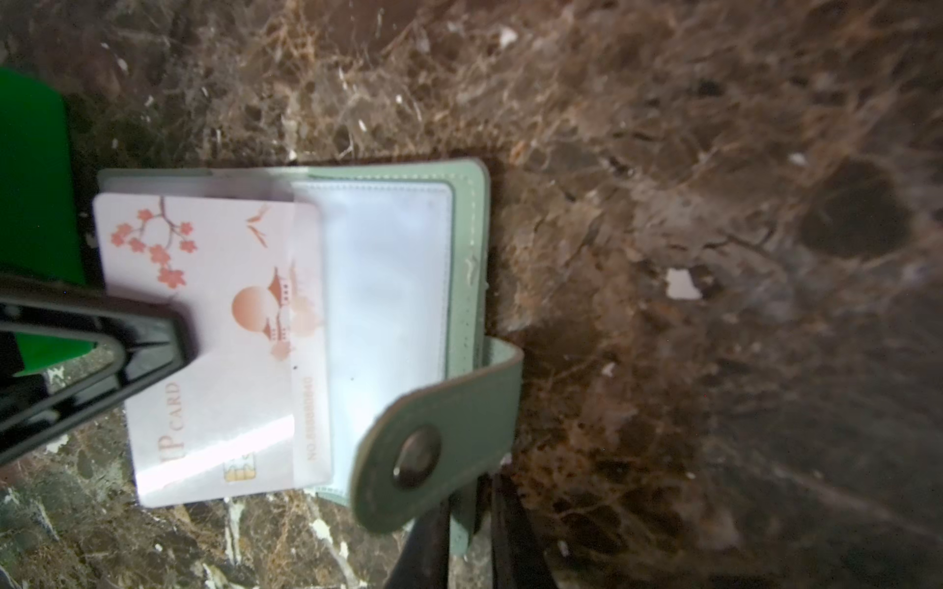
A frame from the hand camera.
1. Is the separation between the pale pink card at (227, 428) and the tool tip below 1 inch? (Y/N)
N
